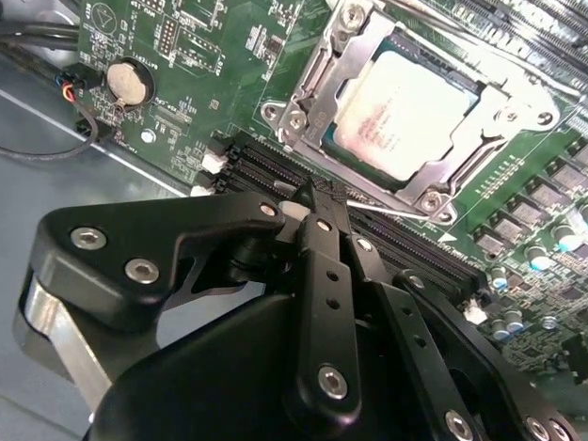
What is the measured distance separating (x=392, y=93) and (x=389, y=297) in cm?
8.4

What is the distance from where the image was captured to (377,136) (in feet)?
0.502

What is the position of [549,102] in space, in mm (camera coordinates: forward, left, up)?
(136, -94, 43)

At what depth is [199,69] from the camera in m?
0.166

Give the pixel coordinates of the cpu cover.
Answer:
(320, 90)

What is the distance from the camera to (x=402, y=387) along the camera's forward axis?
74mm

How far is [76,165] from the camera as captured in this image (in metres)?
0.184

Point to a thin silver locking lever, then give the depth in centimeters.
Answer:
(372, 207), 18.1 centimeters

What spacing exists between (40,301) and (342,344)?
0.057 meters

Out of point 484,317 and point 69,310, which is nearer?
point 69,310

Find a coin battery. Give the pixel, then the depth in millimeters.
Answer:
[128,81], 172 millimeters

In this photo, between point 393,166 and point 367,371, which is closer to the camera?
point 367,371

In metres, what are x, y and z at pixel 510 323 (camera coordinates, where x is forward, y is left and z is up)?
(0.190, -0.111, -0.053)

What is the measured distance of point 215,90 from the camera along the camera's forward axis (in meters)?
0.170

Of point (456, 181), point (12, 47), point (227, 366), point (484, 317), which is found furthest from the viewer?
point (12, 47)

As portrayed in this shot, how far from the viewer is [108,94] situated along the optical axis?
186 mm

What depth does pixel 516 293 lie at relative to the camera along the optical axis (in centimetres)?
18.9

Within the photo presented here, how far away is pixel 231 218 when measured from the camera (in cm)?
9.8

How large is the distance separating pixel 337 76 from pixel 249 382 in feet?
0.392

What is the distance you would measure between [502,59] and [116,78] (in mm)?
163
